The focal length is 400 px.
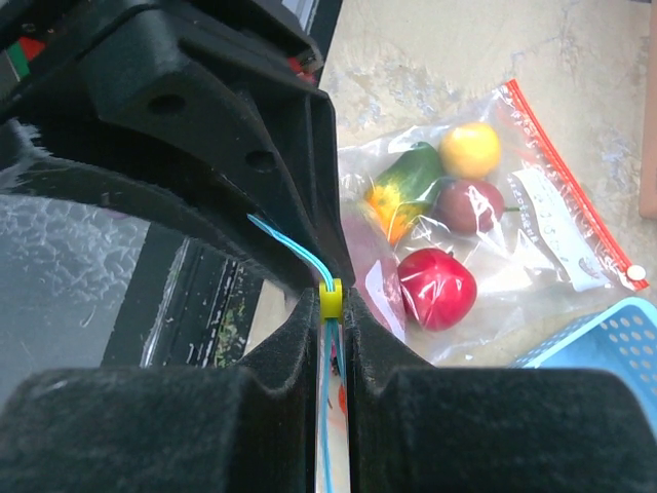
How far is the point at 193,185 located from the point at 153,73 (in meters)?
0.051

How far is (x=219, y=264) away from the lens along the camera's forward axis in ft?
1.476

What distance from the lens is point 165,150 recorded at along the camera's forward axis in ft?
0.383

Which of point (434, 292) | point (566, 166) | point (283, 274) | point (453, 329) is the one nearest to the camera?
point (283, 274)

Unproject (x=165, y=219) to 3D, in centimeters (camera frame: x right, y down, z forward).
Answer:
(-5.3, -1.0, 12.5)

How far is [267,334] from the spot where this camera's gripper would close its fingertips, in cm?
29.6

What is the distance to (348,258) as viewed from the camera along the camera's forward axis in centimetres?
16.3

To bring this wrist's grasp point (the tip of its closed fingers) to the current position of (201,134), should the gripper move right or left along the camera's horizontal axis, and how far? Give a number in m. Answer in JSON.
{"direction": "left", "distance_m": 0.031}

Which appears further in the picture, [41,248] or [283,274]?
[41,248]

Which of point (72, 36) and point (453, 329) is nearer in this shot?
point (72, 36)

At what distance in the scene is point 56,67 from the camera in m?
0.080

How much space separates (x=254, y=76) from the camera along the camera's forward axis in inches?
4.18

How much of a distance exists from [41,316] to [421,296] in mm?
412

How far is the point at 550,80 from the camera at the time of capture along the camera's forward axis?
0.486 m

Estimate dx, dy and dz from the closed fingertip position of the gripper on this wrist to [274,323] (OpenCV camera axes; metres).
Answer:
(-0.064, 0.060, 0.282)

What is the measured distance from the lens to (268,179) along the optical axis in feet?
0.390

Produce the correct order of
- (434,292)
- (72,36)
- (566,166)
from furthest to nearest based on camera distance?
(566,166), (434,292), (72,36)

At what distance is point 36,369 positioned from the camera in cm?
42.9

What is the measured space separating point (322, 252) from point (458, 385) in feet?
0.361

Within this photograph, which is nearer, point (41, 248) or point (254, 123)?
point (254, 123)

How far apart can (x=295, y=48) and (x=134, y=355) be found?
1.284ft

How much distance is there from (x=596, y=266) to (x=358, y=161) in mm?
280

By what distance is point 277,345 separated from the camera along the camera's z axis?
9.0 centimetres

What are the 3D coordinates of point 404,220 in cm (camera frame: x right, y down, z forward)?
(7.0, -3.2, 40.7)

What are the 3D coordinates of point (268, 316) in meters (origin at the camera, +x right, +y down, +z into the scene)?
(-0.072, 0.069, 0.432)

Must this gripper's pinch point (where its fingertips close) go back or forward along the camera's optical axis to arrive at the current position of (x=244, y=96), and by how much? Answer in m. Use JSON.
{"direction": "back", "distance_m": 0.047}

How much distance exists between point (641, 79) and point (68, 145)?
608mm
